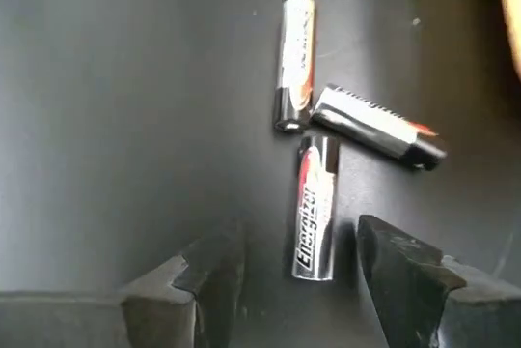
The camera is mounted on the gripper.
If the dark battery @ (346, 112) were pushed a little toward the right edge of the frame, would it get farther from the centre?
Yes.
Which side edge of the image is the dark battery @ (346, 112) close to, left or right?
Right.
